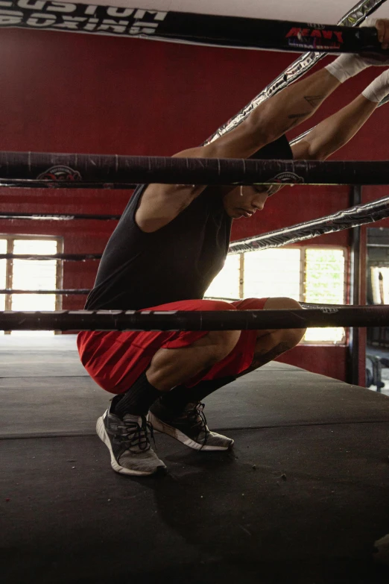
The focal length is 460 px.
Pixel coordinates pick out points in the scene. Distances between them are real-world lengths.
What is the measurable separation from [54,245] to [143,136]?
145cm

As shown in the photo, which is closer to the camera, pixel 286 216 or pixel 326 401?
pixel 326 401

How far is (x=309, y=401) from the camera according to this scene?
168 centimetres

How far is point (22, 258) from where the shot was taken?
281cm

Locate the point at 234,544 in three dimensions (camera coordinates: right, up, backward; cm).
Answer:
(6, -36, -66)

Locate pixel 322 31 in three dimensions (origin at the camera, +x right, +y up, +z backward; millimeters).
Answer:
(199, 405, -718)

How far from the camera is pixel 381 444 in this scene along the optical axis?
117cm

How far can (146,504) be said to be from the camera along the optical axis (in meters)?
0.80

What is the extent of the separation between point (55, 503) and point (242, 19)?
0.85 metres

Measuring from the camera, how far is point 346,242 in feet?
16.9

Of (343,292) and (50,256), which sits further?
(343,292)

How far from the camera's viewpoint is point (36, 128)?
456cm

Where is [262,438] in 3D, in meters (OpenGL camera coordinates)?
(0.18, -0.38, -1.21)

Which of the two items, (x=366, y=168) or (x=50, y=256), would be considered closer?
(x=366, y=168)

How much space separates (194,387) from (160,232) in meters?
0.40

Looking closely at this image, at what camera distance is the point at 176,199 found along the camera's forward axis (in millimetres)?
967

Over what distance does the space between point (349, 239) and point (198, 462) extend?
4.55m

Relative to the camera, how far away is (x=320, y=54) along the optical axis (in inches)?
43.3

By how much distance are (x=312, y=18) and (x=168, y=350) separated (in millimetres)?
5012

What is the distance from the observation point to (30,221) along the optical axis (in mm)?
4551

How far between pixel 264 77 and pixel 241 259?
2038 mm

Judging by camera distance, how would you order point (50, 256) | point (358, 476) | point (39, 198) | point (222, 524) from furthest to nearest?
point (39, 198) → point (50, 256) → point (358, 476) → point (222, 524)

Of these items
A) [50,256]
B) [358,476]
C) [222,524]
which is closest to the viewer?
[222,524]
